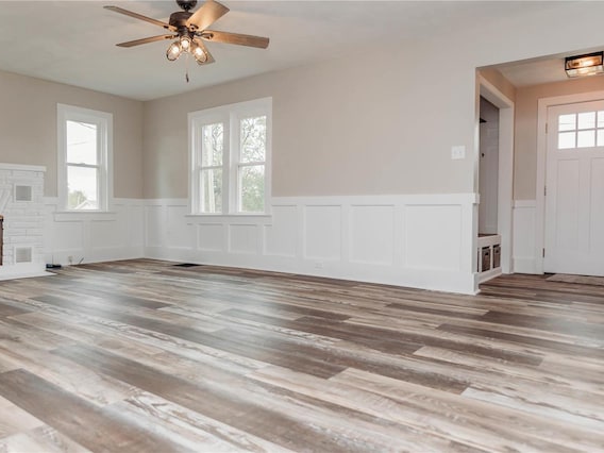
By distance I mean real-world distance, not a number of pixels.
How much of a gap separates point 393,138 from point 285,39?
154cm

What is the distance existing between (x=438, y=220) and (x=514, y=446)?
322cm

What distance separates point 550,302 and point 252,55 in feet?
13.0

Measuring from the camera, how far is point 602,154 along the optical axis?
17.5 ft

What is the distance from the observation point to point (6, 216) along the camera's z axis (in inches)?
212

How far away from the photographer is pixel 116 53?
5038 mm

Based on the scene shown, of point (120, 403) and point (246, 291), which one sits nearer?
point (120, 403)

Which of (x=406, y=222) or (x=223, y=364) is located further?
(x=406, y=222)

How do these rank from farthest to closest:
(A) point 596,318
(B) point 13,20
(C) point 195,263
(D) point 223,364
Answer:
(C) point 195,263 > (B) point 13,20 > (A) point 596,318 > (D) point 223,364

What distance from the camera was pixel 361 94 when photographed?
4.99 meters

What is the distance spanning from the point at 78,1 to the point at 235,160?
9.26 ft

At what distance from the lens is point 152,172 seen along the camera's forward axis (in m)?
7.17

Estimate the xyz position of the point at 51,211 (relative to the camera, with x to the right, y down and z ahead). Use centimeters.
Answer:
(-348, -21, 610)

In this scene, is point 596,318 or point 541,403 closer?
point 541,403

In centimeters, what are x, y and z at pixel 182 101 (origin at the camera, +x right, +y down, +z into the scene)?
(-183, -191, 674)

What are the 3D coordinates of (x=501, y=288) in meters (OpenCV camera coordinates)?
(2.05, 0.64, 4.57)

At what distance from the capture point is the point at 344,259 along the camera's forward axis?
5.15m

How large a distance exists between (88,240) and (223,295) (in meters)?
3.52

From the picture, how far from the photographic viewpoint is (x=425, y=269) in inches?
180

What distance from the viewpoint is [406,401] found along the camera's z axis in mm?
1803

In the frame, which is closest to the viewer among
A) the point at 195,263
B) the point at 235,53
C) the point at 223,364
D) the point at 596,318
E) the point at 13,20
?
the point at 223,364

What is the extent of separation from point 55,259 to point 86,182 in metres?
1.23

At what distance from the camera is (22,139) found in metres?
5.80
